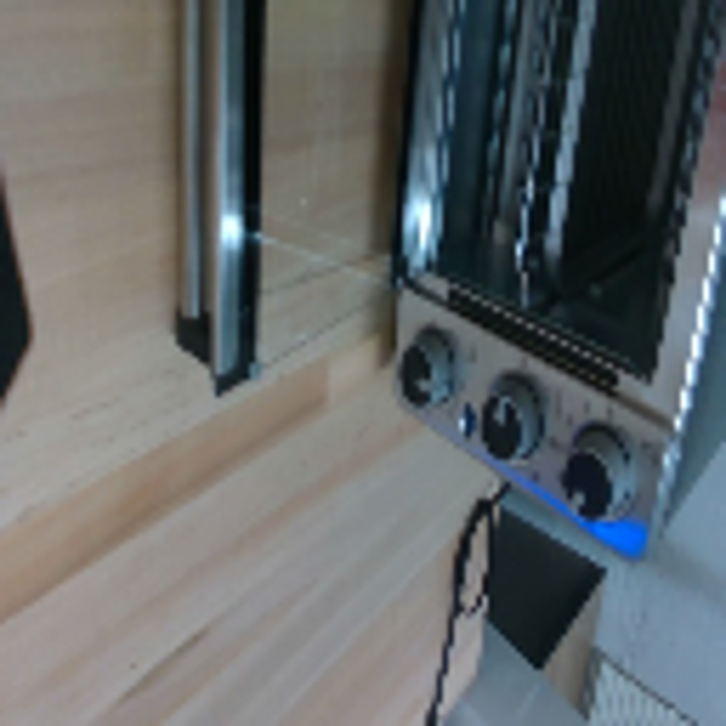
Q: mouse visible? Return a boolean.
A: false
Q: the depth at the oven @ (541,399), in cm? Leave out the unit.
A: 44.4
